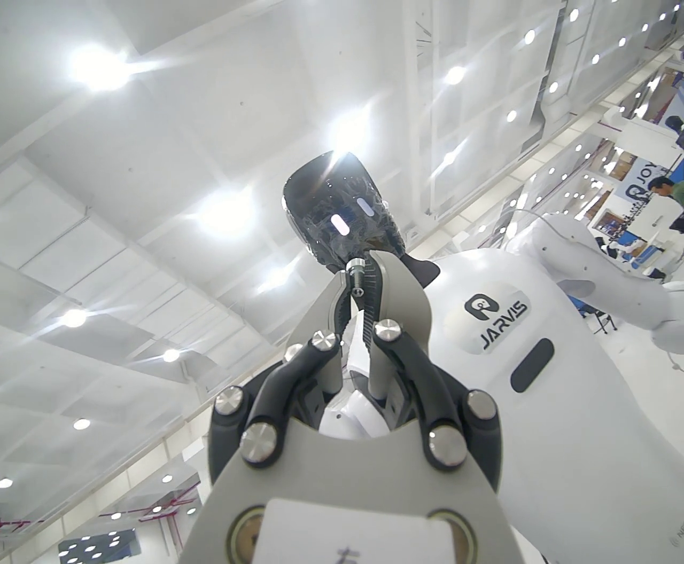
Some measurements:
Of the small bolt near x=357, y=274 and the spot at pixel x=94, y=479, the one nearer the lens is the small bolt near x=357, y=274.
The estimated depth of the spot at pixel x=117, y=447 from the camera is 4.99 m.
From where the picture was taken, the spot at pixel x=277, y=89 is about 2.80 m away.
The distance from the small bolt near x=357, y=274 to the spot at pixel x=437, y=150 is 4.91 m.
